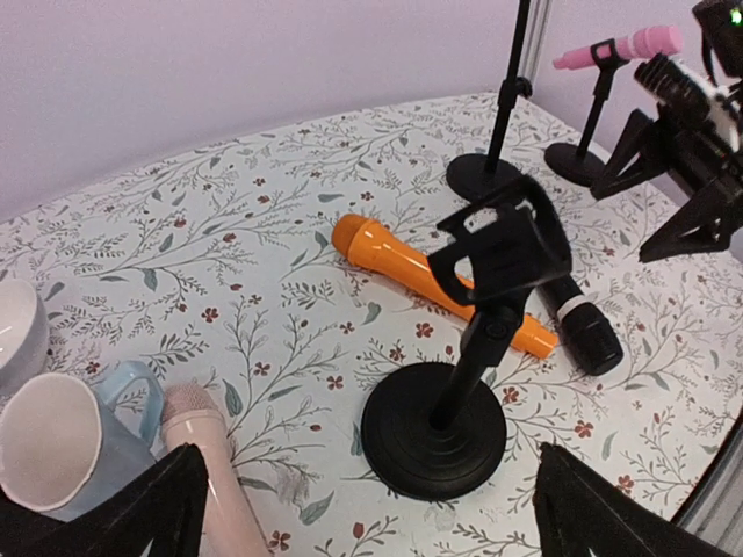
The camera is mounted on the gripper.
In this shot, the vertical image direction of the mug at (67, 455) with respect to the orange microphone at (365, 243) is down.
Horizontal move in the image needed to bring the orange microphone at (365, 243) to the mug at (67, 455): left.
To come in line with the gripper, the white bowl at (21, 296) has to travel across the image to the right.
